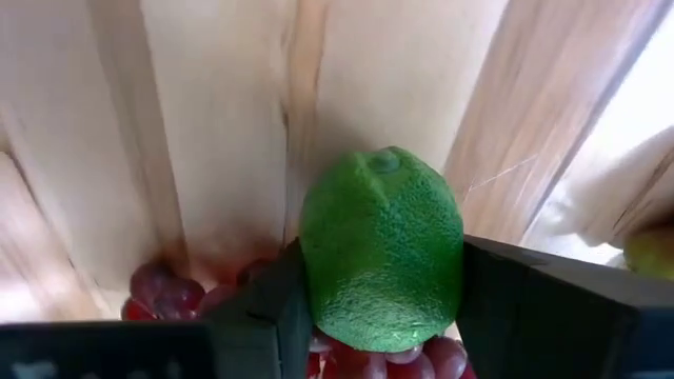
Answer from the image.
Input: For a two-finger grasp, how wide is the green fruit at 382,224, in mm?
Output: Maybe 40 mm.
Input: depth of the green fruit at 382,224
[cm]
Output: Close to 8 cm.
